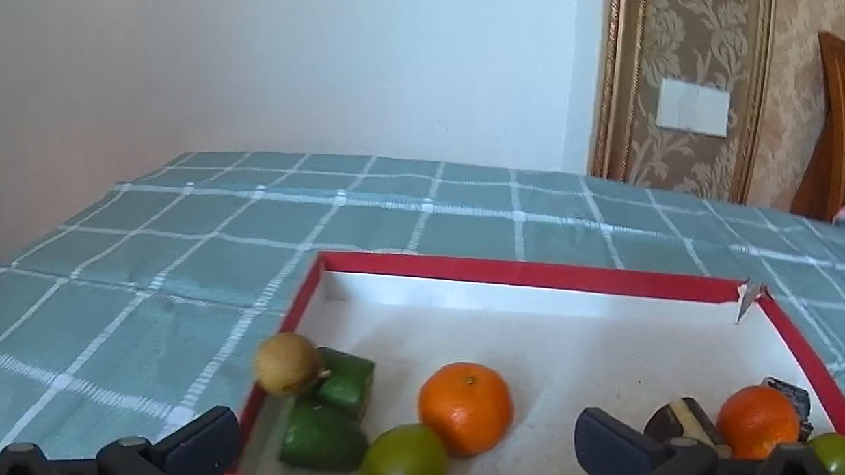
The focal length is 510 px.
Q: the yellow-green fruit at pixel (286, 361) how wide
I need it in millimetres.
A: 29
Q: How far off is the orange at pixel (464, 402) from the yellow-green fruit at pixel (286, 361)? I need it in millimetres.
A: 77
